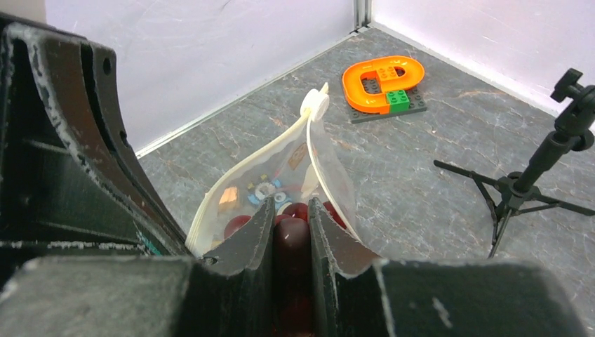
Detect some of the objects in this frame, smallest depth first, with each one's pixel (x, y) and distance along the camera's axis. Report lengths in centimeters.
black tripod: [572, 132]; 24.7 cm
green toy block: [398, 100]; 49.8 cm
gray building block baseplate: [417, 104]; 51.4 cm
orange toy track: [396, 73]; 53.7 cm

